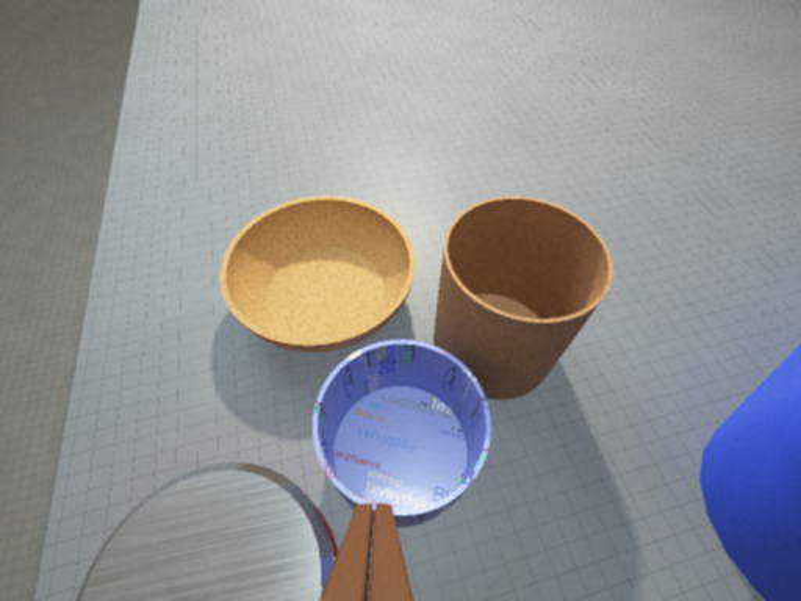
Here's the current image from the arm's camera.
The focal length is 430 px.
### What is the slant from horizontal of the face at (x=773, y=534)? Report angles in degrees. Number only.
90

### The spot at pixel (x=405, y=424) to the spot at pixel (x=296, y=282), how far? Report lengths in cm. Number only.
11

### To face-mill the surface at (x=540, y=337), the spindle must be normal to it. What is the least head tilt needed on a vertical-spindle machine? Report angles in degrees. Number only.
89

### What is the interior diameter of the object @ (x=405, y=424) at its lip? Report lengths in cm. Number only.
6

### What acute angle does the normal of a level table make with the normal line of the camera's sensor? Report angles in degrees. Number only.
35

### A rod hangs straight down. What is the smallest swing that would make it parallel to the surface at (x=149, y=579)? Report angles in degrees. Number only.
90

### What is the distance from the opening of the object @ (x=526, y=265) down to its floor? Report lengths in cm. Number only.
7

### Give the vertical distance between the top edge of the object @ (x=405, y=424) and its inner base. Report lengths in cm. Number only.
4

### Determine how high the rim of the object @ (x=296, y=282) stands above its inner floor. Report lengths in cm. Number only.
3

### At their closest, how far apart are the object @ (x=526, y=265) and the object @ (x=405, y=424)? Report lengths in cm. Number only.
1

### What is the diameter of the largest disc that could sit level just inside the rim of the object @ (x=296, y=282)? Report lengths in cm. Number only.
10

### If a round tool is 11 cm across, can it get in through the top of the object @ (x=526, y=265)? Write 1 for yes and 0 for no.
0

